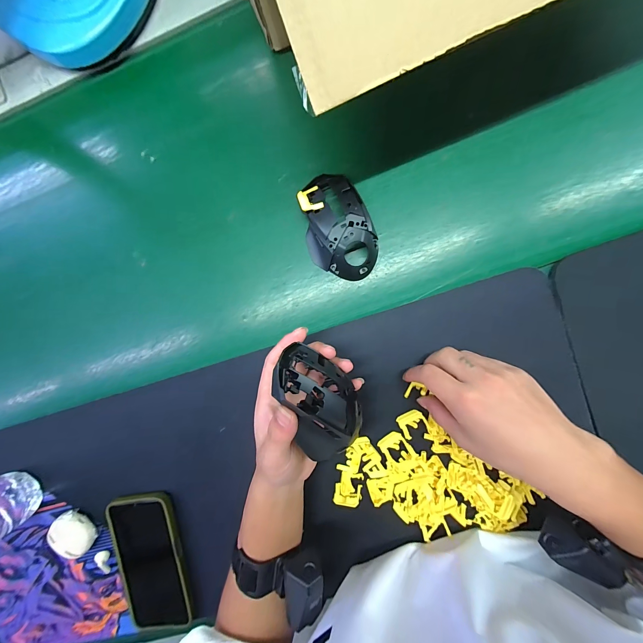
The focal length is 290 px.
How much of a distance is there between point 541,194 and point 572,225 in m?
0.045

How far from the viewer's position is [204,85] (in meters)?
0.370

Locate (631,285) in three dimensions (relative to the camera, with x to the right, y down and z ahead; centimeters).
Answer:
(31.2, -3.6, 29.1)

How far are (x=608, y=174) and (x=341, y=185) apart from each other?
275 mm

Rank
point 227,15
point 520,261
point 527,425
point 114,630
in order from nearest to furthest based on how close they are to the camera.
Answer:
point 527,425 → point 520,261 → point 227,15 → point 114,630

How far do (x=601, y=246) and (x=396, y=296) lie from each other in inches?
8.24

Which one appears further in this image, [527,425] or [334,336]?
[334,336]

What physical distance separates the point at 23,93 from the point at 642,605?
2.747 feet

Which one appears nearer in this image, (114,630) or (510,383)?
(510,383)

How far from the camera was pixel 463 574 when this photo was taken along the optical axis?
0.243 m

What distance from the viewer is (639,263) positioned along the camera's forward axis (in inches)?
11.30

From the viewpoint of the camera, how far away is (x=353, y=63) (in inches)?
7.31

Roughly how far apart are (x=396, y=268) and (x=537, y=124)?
210mm

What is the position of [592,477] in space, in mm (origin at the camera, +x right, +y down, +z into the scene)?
(194, 111, 206)

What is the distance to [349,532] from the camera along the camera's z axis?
13.43 inches

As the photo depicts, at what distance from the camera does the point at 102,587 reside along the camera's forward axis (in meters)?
0.367

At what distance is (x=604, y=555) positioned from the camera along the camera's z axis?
236 mm

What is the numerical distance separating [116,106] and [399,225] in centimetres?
39.7

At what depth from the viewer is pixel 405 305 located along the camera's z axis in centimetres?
32.4

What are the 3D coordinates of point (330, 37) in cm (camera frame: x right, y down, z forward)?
(0.5, -17.6, 17.9)

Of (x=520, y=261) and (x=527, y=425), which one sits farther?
(x=520, y=261)

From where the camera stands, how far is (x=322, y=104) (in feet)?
0.641

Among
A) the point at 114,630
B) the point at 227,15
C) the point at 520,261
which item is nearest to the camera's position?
the point at 520,261
